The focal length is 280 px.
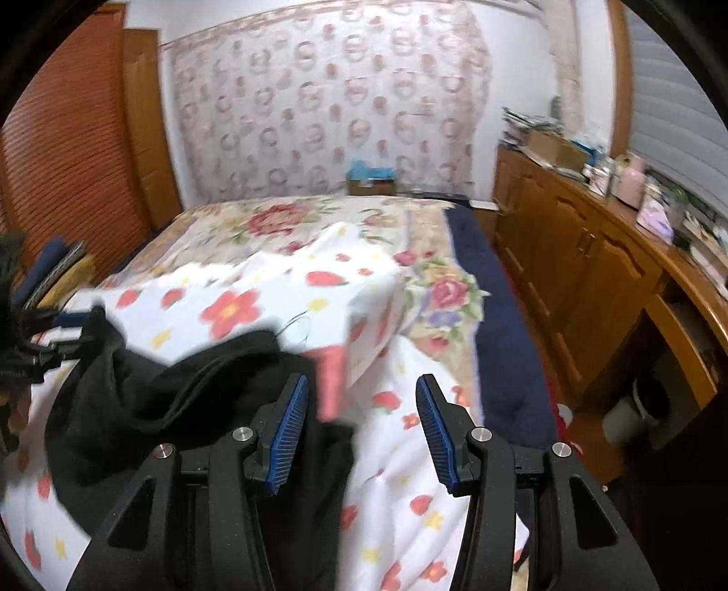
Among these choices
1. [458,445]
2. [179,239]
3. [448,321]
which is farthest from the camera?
[179,239]

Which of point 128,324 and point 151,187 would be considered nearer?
point 128,324

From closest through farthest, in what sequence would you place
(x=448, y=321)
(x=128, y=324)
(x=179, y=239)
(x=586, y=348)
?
(x=128, y=324) < (x=448, y=321) < (x=586, y=348) < (x=179, y=239)

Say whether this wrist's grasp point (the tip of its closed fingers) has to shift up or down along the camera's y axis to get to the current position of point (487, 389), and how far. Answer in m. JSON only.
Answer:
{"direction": "down", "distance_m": 0.110}

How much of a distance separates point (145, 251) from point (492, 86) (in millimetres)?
2148

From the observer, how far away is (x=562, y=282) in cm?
101.4

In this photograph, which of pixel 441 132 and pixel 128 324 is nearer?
pixel 128 324

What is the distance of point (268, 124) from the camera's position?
1.53 meters

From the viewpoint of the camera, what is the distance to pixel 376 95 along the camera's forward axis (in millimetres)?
1398

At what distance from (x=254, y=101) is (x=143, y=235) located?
1.16 metres

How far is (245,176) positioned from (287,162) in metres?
0.35

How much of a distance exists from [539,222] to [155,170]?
97.28 inches

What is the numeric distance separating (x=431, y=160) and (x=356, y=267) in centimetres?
143.8

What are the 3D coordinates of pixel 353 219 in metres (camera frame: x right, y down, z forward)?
(-0.032, -0.344, 1.037)

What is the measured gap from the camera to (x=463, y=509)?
0.948ft

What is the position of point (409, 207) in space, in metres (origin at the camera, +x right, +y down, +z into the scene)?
(0.200, -0.431, 1.126)

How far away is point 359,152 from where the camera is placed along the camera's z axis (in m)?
1.66

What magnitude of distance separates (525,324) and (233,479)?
68.3 cm

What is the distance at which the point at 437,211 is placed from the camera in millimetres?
1114

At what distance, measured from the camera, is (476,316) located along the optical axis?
621mm

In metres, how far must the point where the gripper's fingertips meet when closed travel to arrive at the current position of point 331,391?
0.07

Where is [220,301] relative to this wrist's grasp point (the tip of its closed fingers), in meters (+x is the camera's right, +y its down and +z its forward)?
(-0.152, -0.046, 0.147)

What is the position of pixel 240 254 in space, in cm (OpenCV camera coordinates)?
(-41.4, -18.8, 88.3)

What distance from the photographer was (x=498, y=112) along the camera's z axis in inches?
53.53

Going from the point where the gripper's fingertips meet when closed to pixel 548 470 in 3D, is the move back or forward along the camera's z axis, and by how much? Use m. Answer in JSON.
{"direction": "back", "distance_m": 0.073}

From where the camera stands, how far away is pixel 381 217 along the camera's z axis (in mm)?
1054

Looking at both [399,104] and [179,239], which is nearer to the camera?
[179,239]
